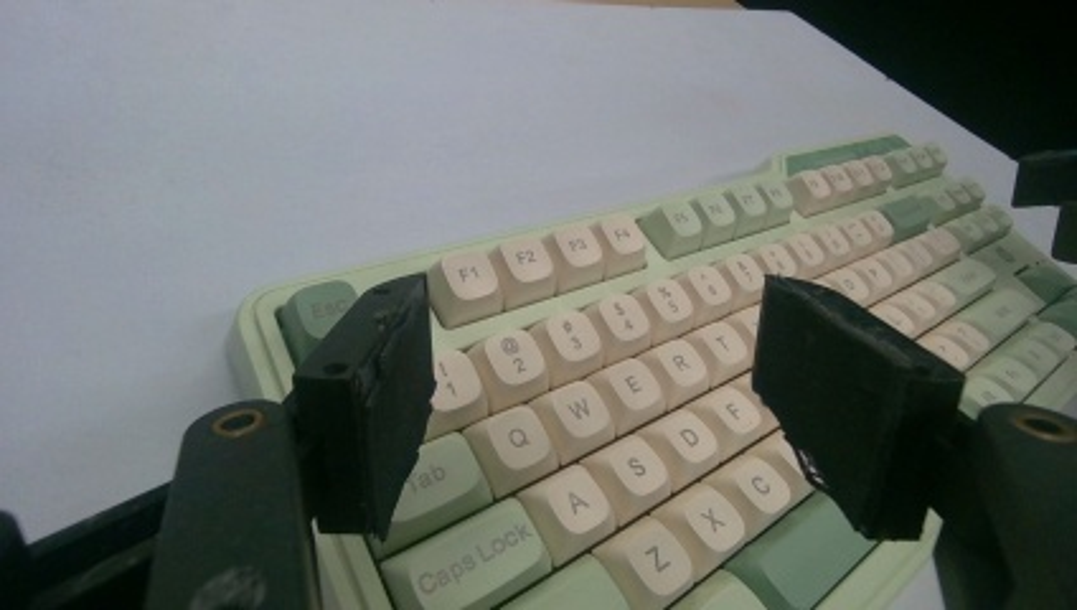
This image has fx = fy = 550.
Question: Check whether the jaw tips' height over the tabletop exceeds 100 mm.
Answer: No.

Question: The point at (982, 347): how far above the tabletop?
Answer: About 30 mm.

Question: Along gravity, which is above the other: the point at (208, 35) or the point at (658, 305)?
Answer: The point at (658, 305).

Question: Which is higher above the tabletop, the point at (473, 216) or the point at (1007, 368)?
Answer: The point at (1007, 368).

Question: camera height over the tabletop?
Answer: About 146 mm.

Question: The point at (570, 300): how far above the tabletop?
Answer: About 30 mm.

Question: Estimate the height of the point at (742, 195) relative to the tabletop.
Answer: About 40 mm.

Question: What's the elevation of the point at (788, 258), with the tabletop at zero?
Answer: About 35 mm.

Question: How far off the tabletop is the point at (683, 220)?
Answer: About 38 mm.

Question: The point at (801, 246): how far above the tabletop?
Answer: About 35 mm.

